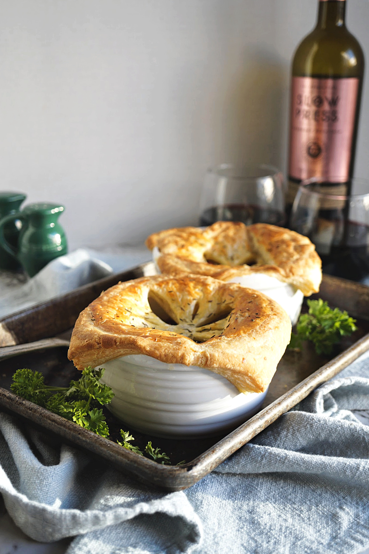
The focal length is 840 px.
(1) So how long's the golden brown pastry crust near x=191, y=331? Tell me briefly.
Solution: Probably 15.0 centimeters.
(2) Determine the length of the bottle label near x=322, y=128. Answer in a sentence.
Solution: It measures roughly 10.8 centimeters.
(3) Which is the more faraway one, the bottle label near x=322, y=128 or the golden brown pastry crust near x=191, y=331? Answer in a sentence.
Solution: The bottle label sits farther back.
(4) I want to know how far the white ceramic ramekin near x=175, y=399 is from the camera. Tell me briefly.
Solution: Depth: 55.7 centimeters.
